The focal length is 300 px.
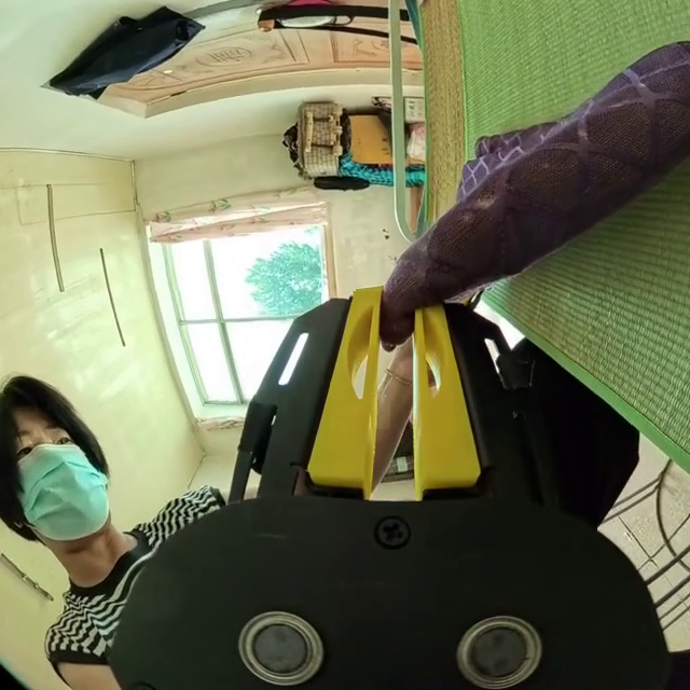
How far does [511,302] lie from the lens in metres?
0.306

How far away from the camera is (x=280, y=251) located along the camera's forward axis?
2.528m

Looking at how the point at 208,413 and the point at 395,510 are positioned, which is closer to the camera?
the point at 395,510

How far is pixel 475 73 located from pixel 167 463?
3697 mm

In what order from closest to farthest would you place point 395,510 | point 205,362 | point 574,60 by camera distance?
1. point 395,510
2. point 574,60
3. point 205,362

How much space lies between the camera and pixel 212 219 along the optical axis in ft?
7.387

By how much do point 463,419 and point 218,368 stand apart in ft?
11.578

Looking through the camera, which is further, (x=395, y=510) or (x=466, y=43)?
(x=466, y=43)

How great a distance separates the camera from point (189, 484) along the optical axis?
3112mm

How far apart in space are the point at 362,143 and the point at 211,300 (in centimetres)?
205.1

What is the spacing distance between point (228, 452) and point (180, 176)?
3072 mm

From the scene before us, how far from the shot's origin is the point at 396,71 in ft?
1.706

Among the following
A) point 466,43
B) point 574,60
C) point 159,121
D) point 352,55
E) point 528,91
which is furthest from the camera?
point 159,121

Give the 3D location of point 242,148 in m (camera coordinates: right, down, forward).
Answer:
(-0.863, -1.489, 1.997)

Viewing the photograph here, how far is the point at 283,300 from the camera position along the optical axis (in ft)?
9.141

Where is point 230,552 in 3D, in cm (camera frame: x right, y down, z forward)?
(-2.2, 3.9, 4.8)

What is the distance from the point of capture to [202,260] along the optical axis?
264.7 centimetres

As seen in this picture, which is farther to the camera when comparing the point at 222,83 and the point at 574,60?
the point at 222,83

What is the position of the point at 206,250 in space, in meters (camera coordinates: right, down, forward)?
(-1.300, -0.823, 2.574)

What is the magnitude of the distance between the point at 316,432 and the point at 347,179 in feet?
7.250

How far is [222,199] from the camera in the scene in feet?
7.217

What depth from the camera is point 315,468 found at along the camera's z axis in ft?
0.221

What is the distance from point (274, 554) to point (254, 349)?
3211 millimetres
